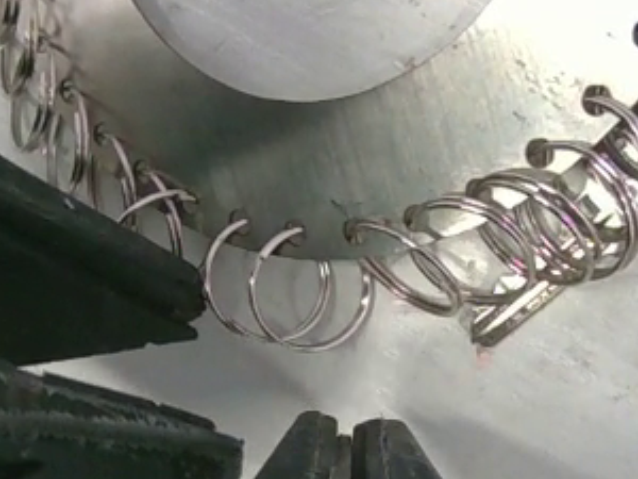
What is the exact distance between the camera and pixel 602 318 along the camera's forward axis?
0.150 metres

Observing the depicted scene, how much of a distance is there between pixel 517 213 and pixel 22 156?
107 millimetres

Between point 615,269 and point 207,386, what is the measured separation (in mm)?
85

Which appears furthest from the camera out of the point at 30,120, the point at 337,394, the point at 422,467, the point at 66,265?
the point at 30,120

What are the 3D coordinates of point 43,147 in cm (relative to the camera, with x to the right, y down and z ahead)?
(-5.6, -1.8, 19.5)

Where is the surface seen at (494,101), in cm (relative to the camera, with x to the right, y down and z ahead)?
(2.8, -2.2, 14.9)

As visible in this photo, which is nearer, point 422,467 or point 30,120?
point 422,467

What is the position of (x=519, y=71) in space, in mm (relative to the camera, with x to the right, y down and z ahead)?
(32, -26, 146)

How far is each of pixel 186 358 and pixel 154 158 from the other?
0.133ft

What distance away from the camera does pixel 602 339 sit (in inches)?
5.94

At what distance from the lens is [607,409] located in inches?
5.99

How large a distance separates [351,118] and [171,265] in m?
0.040

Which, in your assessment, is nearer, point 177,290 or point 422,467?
point 422,467

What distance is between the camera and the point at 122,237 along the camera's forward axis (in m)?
0.151

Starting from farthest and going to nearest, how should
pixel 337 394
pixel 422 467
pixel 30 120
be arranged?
pixel 30 120
pixel 337 394
pixel 422 467

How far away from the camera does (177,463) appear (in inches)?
5.21

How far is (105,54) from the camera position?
18.4 cm

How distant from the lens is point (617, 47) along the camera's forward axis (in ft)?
0.453

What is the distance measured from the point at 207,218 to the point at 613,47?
0.079 meters

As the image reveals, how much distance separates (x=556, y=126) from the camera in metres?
0.144

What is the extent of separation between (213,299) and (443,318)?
0.047 metres

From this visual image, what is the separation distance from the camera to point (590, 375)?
15.3 centimetres

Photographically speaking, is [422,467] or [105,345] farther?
[105,345]
